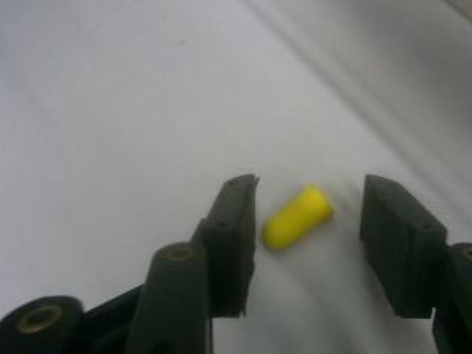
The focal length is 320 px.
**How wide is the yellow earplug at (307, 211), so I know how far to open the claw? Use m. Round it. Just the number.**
0.01

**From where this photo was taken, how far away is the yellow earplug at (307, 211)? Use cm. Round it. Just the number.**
10

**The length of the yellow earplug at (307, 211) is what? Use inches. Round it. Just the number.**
1

